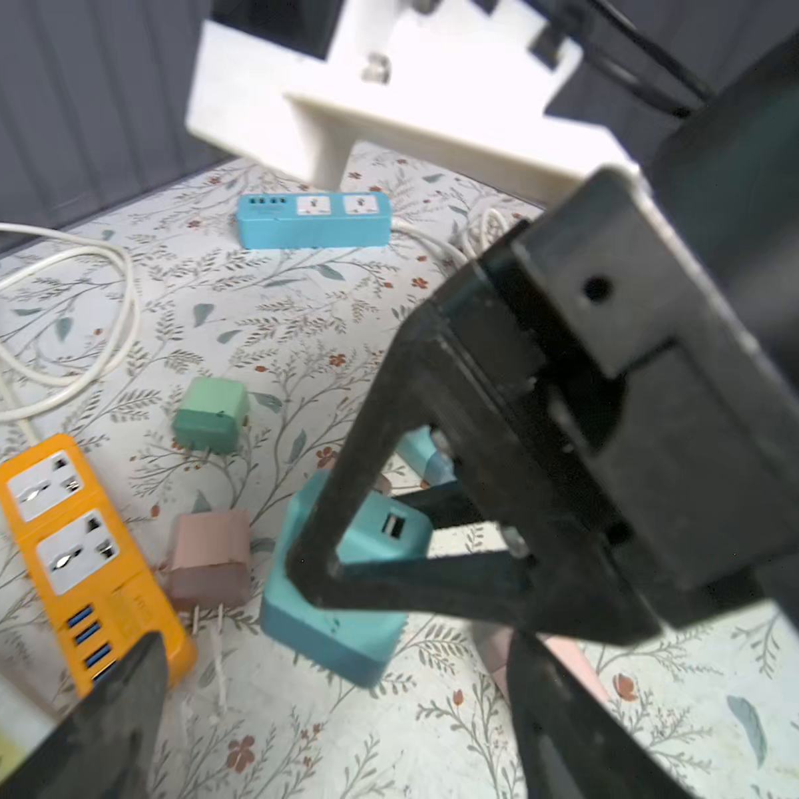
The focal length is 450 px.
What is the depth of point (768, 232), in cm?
6.4
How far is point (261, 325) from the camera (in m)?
0.402
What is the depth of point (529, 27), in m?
0.085
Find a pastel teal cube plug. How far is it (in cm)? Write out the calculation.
Position in the image: (212, 411)
Edges: (200, 450), (222, 378)
Span in pixels = sqrt((222 - 200)**2 + (450 - 378)**2) = 75 px
Actual span ~ 5.1 cm
Distance = focal length * actual span / span in pixels = 450 * 5.1 / 75 = 30.6 cm
